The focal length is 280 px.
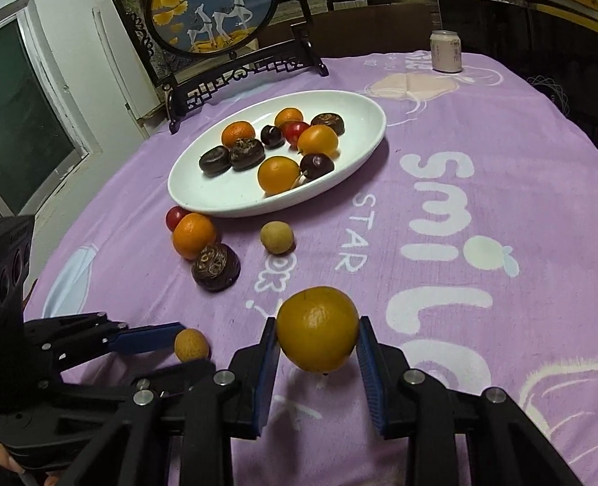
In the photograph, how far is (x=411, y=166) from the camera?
0.796 ft

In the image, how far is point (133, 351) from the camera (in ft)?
0.50

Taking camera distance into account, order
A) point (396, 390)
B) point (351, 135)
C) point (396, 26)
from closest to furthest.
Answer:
1. point (396, 390)
2. point (351, 135)
3. point (396, 26)

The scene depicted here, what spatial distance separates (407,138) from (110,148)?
1487mm

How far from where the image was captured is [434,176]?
223 millimetres

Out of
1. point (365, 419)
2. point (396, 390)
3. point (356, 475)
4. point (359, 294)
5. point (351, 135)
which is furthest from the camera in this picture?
point (351, 135)

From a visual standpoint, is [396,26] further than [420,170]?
Yes

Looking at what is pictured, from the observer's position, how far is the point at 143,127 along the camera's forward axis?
133.0 centimetres

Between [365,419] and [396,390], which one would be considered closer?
[396,390]

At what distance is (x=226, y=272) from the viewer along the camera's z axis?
20.0 centimetres

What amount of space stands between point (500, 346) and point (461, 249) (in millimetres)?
74

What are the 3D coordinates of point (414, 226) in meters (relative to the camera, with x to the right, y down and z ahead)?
(0.086, -0.013, 0.194)

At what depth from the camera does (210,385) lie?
7.1 cm

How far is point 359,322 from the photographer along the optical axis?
0.11m

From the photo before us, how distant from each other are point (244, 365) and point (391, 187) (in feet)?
0.65

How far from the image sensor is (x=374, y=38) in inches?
37.12

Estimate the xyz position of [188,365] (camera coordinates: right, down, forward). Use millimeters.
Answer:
(-64, 68, 138)

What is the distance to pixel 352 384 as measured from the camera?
5.27 inches

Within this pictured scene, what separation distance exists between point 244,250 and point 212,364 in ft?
0.34

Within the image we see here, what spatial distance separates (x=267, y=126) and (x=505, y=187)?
267 mm

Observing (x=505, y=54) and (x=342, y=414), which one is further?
(x=505, y=54)

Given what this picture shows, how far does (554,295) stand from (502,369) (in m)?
0.07

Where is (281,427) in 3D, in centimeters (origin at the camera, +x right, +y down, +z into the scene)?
(-1.2, 9.9, 12.6)
